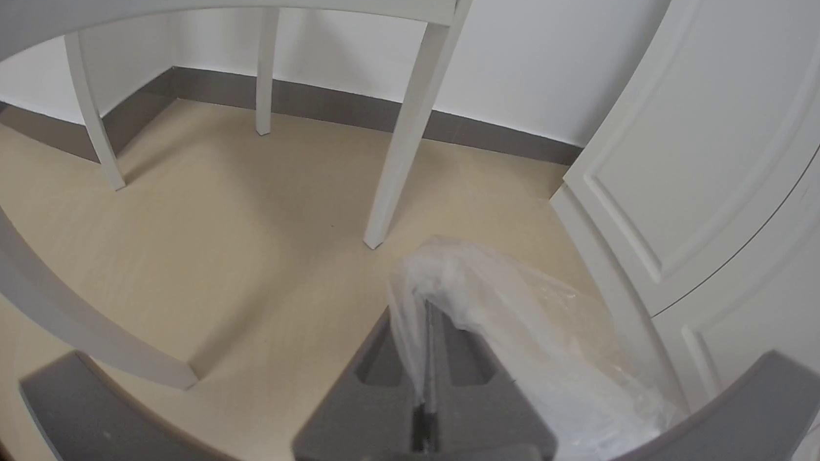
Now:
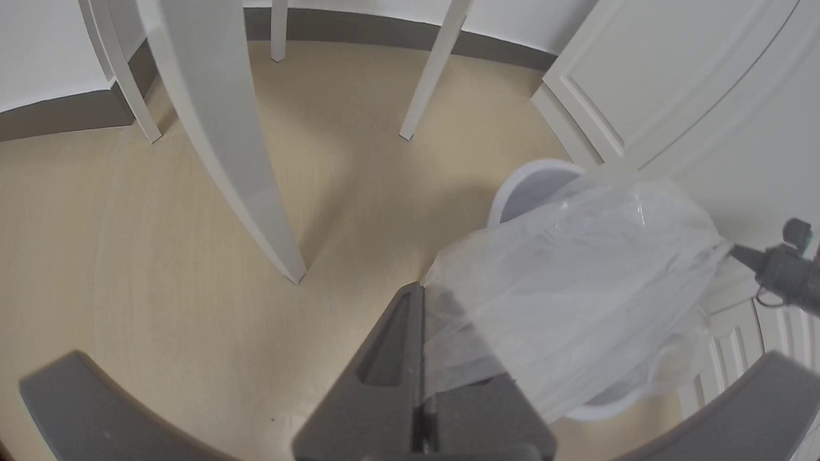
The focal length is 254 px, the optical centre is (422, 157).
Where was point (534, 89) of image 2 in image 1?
[554, 190]
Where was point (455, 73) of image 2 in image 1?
[458, 166]
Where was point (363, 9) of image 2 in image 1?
[359, 89]
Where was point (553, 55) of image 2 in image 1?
[579, 148]
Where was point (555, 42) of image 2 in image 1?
[581, 133]
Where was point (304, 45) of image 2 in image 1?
[293, 121]
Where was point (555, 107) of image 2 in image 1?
[578, 214]
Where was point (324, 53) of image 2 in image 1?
[311, 132]
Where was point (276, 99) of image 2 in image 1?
[239, 175]
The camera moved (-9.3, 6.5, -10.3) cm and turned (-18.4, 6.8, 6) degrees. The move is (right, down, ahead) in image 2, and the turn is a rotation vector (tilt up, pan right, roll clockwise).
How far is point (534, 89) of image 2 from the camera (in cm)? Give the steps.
Match in image 1: (554, 190)
Lens distortion: too large to triangulate
Estimated depth ≈ 88.5 cm
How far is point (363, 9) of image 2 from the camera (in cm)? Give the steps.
Match in image 1: (359, 89)
Lens distortion: too large to triangulate
Estimated depth ≈ 61.0 cm
